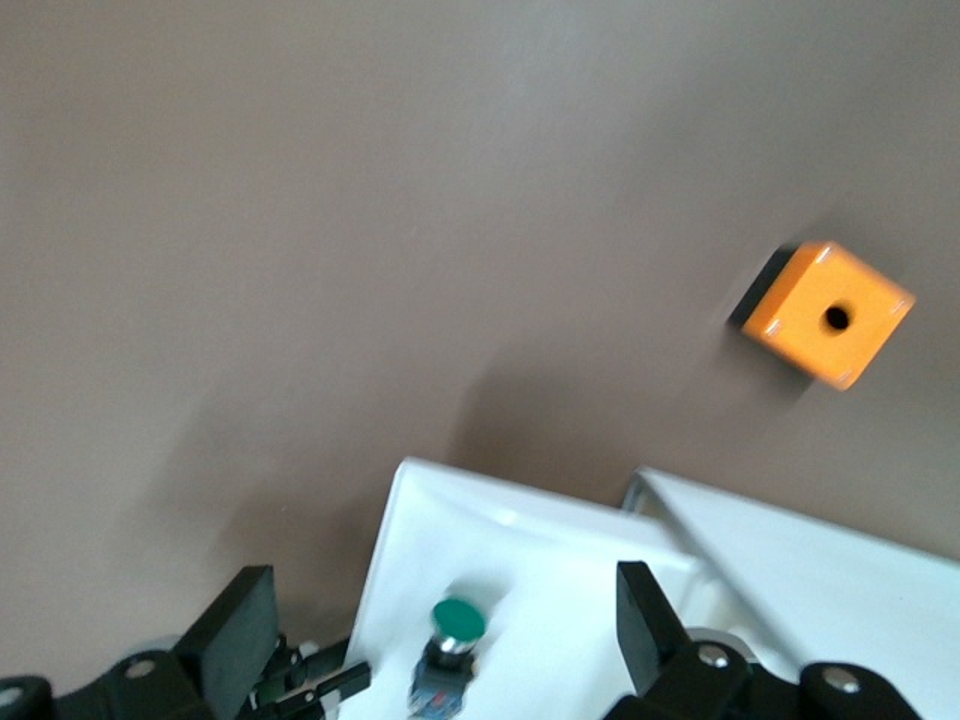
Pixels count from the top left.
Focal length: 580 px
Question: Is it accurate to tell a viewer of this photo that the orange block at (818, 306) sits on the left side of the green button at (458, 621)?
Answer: no

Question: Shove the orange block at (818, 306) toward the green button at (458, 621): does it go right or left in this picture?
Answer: left

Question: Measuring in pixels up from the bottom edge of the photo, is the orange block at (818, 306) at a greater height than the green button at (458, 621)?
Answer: yes

